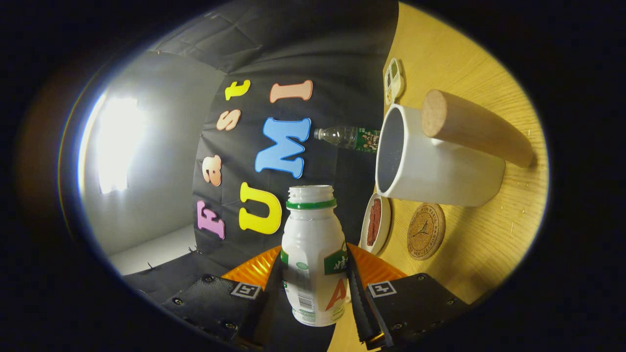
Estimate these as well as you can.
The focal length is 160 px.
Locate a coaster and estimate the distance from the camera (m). 426,231, 0.165 meters
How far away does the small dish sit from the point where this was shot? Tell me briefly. Maybe 0.361 meters.
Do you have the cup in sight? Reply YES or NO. YES
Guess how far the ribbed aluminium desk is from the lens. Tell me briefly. I can't spot any ribbed aluminium desk.
